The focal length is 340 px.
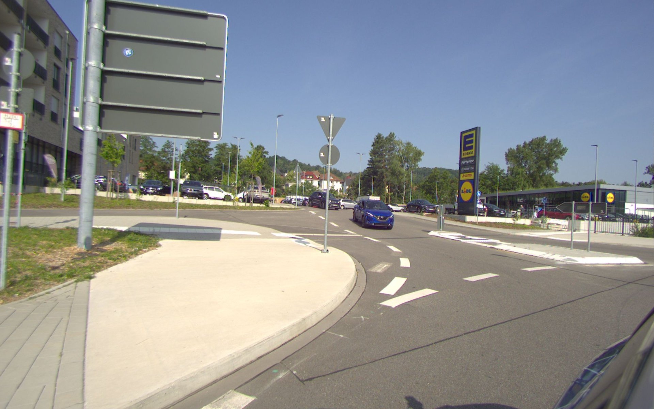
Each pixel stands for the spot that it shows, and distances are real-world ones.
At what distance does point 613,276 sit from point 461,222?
1911 centimetres

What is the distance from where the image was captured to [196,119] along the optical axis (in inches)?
315

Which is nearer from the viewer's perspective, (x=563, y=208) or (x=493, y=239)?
(x=563, y=208)

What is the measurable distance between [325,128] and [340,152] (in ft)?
2.54

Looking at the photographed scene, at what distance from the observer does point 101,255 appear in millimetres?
7009

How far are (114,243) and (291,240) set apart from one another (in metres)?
5.60

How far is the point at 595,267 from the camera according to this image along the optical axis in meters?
9.87

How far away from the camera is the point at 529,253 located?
12468 millimetres

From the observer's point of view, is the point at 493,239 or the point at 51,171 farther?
the point at 51,171

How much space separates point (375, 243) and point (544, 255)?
5.91 m

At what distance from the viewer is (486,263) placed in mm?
9598

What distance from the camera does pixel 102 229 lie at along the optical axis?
10.1 m

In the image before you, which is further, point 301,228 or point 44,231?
point 301,228

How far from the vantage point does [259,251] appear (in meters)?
8.97

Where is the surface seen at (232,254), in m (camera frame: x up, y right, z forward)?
(-1.28, -2.24, 8.39)

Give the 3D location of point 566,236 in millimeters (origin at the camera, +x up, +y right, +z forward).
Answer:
(-2139, 15098, 20959)

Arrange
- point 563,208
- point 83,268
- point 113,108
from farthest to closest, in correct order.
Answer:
point 563,208, point 113,108, point 83,268

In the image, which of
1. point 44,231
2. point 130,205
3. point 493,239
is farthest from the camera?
point 130,205

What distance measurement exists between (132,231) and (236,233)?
3390mm

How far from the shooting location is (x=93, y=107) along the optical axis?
7370 mm

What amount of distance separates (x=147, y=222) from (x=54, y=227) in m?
3.26

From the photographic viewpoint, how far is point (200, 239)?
422 inches

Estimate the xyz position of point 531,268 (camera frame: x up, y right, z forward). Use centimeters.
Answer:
(-178, 573, 926)
